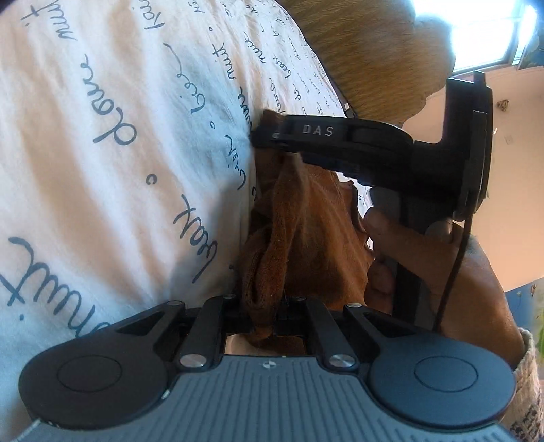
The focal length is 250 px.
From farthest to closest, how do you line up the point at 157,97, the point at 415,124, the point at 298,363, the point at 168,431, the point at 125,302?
the point at 415,124, the point at 157,97, the point at 125,302, the point at 298,363, the point at 168,431

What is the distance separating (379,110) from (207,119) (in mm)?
1763

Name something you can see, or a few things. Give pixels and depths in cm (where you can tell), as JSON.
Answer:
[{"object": "brown cloth", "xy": [306, 238]}, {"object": "bed", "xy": [101, 135], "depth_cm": 8.2}]

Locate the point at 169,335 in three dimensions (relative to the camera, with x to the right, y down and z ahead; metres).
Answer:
(-0.033, 0.037, 0.076)

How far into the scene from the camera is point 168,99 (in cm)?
11.7

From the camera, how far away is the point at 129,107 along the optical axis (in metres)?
0.10

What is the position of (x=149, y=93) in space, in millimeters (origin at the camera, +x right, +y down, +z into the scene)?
(-60, -68, 105)

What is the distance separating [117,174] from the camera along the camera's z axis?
0.09 m

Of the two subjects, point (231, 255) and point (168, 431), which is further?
point (231, 255)

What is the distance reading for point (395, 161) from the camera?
0.13 meters

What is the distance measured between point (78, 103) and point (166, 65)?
6.6 cm

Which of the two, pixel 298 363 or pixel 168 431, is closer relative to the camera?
pixel 168 431

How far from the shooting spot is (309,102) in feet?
1.12

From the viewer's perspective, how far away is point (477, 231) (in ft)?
5.69

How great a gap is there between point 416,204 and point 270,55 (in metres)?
0.24

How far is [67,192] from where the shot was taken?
0.07 m

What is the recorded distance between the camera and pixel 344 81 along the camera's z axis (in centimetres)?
115.7

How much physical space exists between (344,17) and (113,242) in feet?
3.64
